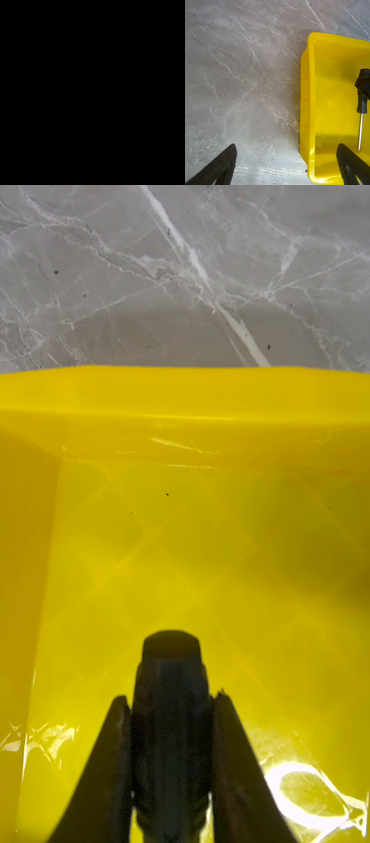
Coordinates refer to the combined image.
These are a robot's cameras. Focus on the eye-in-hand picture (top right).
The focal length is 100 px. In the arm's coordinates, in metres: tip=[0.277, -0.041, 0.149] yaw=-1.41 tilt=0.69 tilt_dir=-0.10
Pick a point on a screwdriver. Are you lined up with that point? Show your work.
Screwdriver: at (361, 104)
Where the gripper would land if it went straight down: (274, 129)
Error right in the picture ≈ 0.153 m
Error up in the picture ≈ 0.045 m
Picture right, in the arm's axes = (cos(yaw), sin(yaw)) = (cos(-1.41), sin(-1.41)) = (0.160, -0.987)
Picture up, in the arm's axes = (-sin(yaw), cos(yaw)) = (0.987, 0.160)
Move = error right × picture right + error up × picture up = 0.153 × (0.160, -0.987) + 0.045 × (0.987, 0.160) = (0.069, -0.144) m
New position = tip + move = (0.277, -0.041) + (0.069, -0.144) = (0.346, -0.185) m
Distance to move = √(0.069² + (-0.144)²) = 0.160 m
Lined up (within 0.02 m)? 0.160 ≥ 0.02, so no
